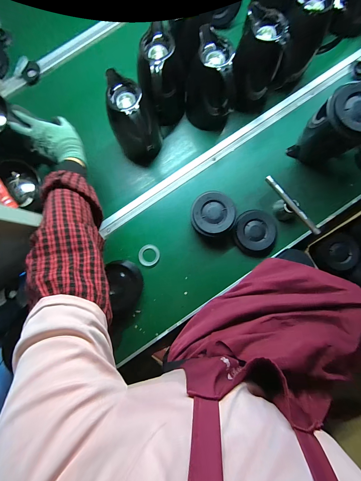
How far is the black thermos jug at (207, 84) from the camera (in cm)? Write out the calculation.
Edges: (209, 24), (204, 130)
Actual span ≈ 27.2 cm
Span in the image = √((209 − 204)² + (130 − 24)²) = 106 px
Focal length ≈ 220 px
Distance = focal length × actual span / span in the image = 220 × 27.2 / 106 = 56.5 cm
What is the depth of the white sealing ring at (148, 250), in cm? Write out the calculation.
Edges: (149, 244), (149, 267)
Actual span ≈ 6.7 cm
Span in the image = 267 − 244 = 23 px
Distance = focal length × actual span / span in the image = 220 × 6.7 / 23 = 64.1 cm
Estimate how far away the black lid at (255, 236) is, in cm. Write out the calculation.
Edges: (255, 209), (255, 257)
Actual span ≈ 13.8 cm
Span in the image = 257 − 209 = 48 px
Distance = focal length × actual span / span in the image = 220 × 13.8 / 48 = 63.2 cm
